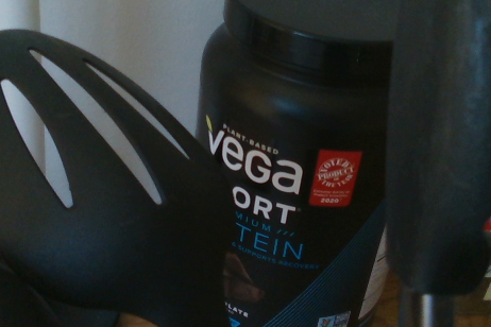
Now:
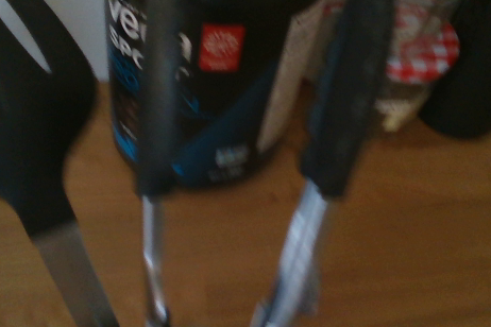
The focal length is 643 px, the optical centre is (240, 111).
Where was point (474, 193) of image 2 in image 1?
out of view
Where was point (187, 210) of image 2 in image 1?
out of view
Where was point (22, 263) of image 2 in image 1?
out of view
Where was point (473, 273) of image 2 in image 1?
out of view
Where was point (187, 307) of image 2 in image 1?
out of view
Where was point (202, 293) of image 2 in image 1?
out of view
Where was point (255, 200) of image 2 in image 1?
out of view
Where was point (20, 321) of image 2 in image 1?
out of view
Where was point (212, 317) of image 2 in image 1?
out of view
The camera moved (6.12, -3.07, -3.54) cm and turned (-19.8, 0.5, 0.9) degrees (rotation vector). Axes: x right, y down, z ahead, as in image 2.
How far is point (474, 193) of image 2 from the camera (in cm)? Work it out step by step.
Match in image 1: out of view, so can't triangulate
Depth by eye ≈ 53.7 cm
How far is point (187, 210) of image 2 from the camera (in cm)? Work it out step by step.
Match in image 1: out of view, so can't triangulate
Depth by eye ≈ 49.5 cm
